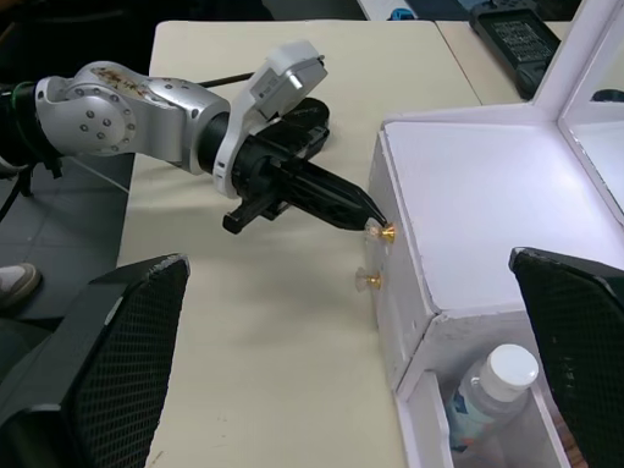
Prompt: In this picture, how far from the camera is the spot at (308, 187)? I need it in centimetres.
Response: Depth: 32 centimetres.

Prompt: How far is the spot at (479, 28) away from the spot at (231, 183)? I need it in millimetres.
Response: Straight line: 498 millimetres.

